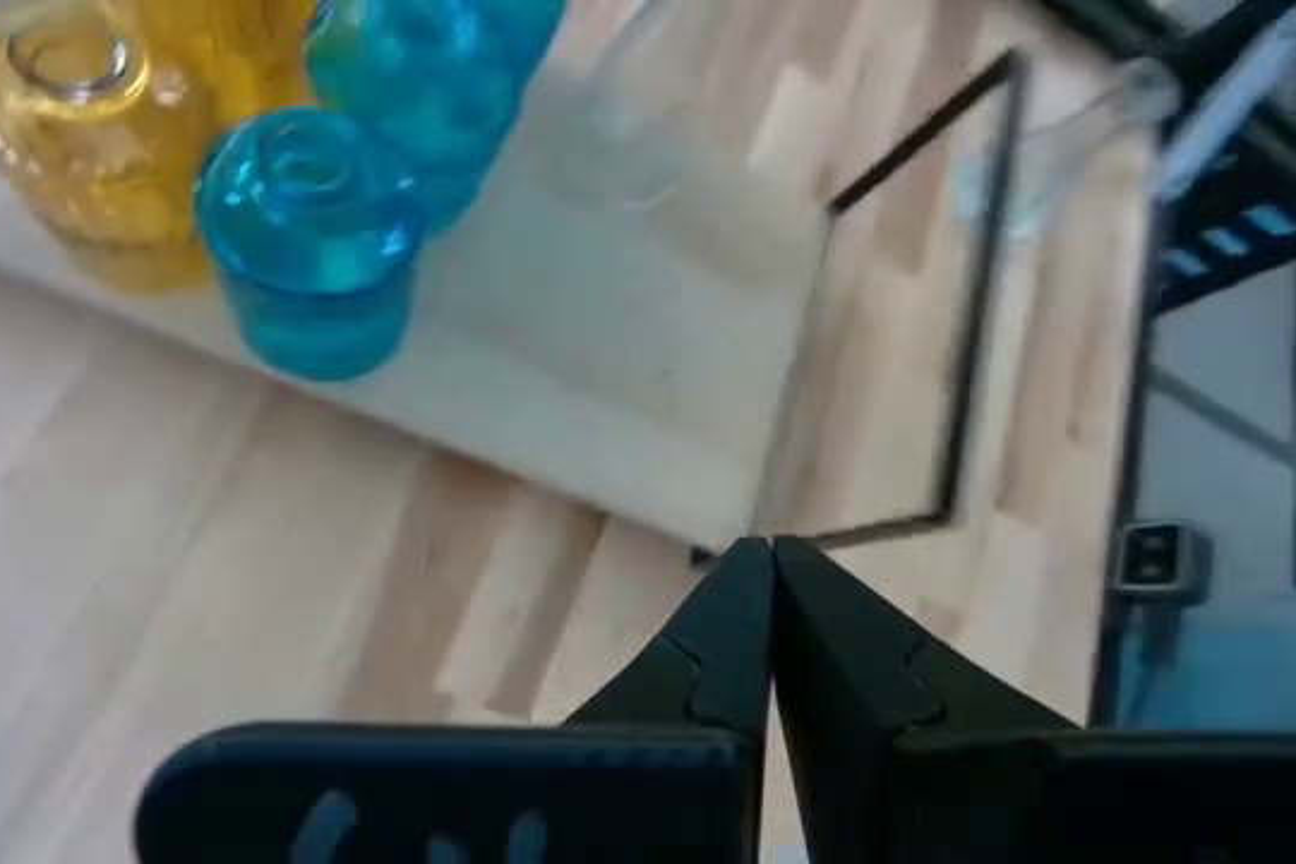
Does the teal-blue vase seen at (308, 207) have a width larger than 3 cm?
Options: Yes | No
Yes
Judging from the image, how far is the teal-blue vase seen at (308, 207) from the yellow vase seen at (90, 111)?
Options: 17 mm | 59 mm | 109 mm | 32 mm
59 mm
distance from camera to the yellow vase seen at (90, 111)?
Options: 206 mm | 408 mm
206 mm
